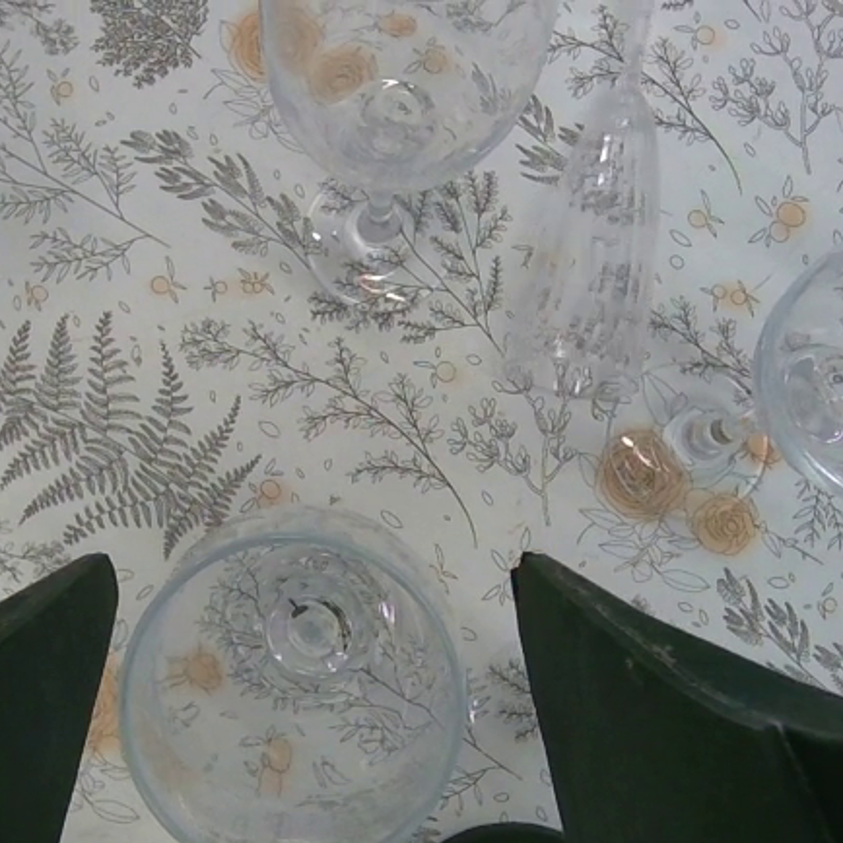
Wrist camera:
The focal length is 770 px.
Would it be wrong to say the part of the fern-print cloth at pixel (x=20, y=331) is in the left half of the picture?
no
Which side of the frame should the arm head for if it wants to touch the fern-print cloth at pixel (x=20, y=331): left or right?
left
